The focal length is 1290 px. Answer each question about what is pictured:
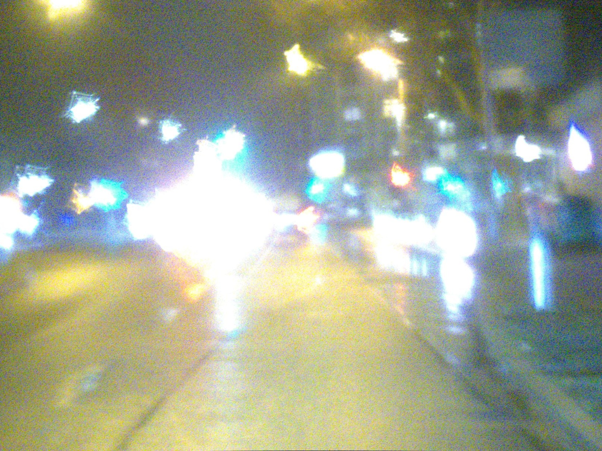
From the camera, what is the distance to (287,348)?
520 inches

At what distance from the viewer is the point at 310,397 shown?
9.96 metres

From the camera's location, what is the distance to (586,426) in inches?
325

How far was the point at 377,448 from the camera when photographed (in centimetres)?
789

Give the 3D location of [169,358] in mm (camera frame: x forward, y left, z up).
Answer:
(12415, 1268, -1275)

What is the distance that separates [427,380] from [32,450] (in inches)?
166

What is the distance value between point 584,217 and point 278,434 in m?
27.2

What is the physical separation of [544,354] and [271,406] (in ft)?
11.0

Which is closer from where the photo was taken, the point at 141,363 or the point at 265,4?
the point at 141,363

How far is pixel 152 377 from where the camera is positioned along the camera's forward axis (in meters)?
11.2

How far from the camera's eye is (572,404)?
892cm

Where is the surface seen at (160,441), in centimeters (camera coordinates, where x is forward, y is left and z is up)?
(797, 87, -132)

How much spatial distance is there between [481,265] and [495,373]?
2186cm

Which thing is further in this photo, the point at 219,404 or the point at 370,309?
the point at 370,309

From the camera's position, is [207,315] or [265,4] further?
[265,4]

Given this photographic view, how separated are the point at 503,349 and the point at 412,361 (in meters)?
1.28

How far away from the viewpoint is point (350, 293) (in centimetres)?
2107

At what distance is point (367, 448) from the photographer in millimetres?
7969

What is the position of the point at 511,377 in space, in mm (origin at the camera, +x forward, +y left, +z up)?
(11423, -1870, -1342)

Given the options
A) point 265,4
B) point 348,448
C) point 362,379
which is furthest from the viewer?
point 265,4

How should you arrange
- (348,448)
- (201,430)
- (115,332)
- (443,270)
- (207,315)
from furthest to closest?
(443,270), (207,315), (115,332), (201,430), (348,448)

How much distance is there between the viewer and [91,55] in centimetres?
7799

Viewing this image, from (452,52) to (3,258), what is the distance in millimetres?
19225
